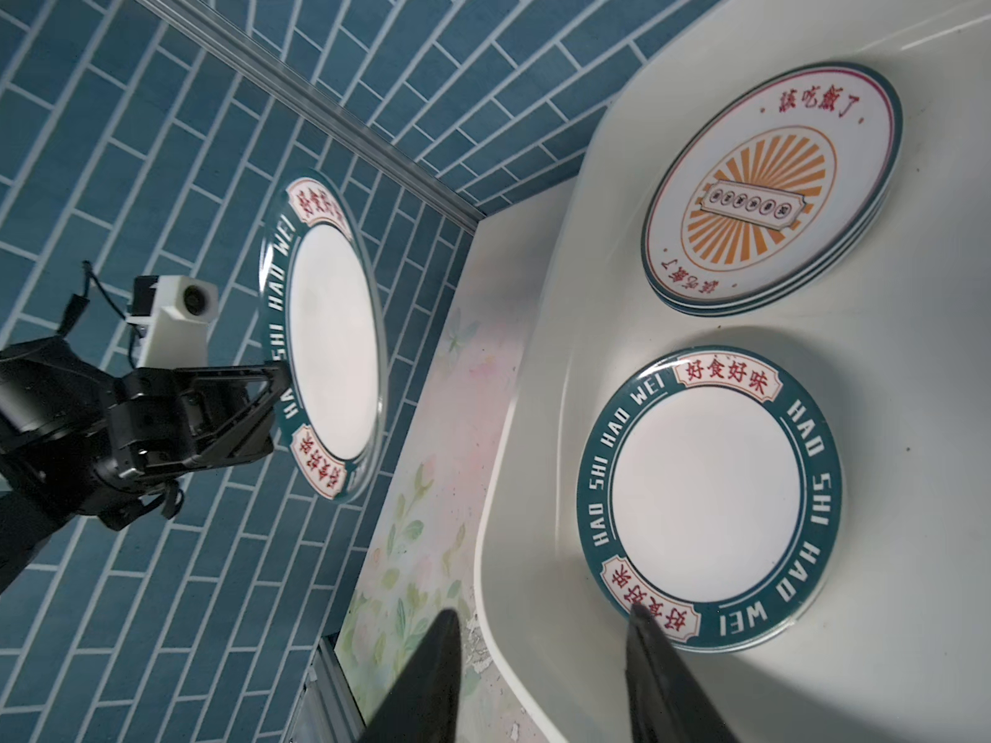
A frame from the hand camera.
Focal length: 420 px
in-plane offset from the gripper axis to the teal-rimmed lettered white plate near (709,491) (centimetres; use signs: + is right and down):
(12, 9)
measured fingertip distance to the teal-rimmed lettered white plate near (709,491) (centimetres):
22
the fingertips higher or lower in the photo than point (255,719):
higher
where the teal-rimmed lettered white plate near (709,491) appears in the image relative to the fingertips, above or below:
above
